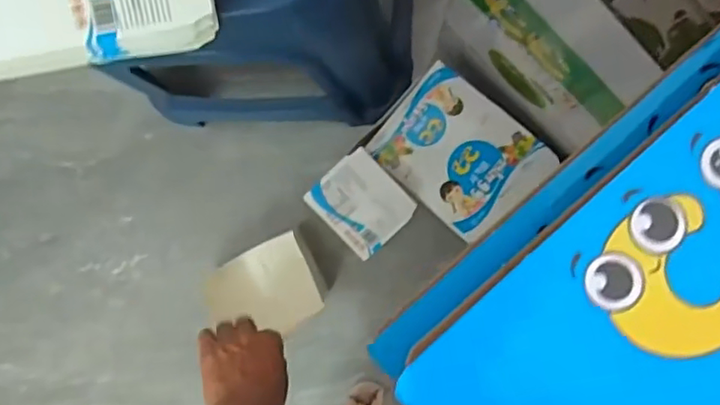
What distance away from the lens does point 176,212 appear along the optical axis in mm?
845

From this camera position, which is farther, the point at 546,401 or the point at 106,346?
the point at 106,346

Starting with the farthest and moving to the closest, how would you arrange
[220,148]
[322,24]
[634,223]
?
[220,148] → [322,24] → [634,223]

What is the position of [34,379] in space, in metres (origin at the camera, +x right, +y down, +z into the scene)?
(-0.492, 0.267, 0.885)

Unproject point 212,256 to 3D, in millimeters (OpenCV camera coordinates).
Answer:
(-214, 78, 850)

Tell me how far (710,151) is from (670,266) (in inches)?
1.50

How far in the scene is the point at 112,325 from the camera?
0.858m

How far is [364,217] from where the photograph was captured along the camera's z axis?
680 millimetres

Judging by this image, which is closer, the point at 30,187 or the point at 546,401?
the point at 546,401

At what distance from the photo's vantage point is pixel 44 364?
2.897ft

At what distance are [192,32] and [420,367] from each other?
272 mm

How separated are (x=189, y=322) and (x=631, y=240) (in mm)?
765

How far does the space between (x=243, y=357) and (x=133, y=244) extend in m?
0.369

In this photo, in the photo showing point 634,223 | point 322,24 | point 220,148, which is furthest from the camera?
point 220,148

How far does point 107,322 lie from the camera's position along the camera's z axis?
2.816ft

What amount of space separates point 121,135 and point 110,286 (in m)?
0.221

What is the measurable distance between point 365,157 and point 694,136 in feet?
1.644

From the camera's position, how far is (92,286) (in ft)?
2.819

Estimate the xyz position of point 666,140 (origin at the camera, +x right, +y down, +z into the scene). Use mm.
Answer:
(96, -19, 184)

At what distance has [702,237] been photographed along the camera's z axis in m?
0.185

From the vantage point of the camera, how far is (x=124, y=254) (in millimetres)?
857

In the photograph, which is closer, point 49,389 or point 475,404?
point 475,404

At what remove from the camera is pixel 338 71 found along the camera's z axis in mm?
595
